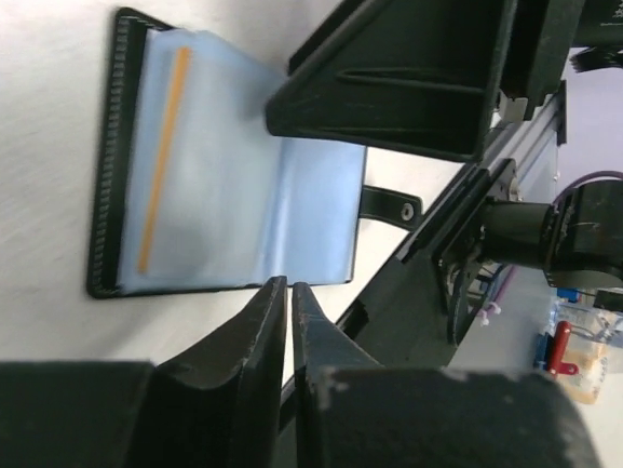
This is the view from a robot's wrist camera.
<question>Find the distance between the spot at pixel (226, 362) and the camera.
a: 2 cm b: 4 cm c: 8 cm d: 1 cm</question>
<answer>c</answer>
<question>Is the gap between the camera and the spot at pixel (86, 30) smaller than 10 cm?
a: Yes b: No</question>
<answer>b</answer>
<question>Tell me the distance from the camera to the spot at pixel (252, 405).
a: 7 cm b: 4 cm c: 12 cm</question>
<answer>a</answer>
<question>Could you check which is nearer to the camera, the spot at pixel (229, 444) or the spot at pixel (220, 41)?
a: the spot at pixel (220, 41) b: the spot at pixel (229, 444)</question>
<answer>b</answer>
<question>how far away is the spot at pixel (139, 136) from the camera in this shot
a: 7 cm b: 16 cm c: 11 cm d: 23 cm</question>
<answer>b</answer>
<question>Looking at this photo, what's the depth of the spot at pixel (571, 361)?
a: 275 cm b: 73 cm c: 142 cm d: 534 cm</question>
<answer>b</answer>
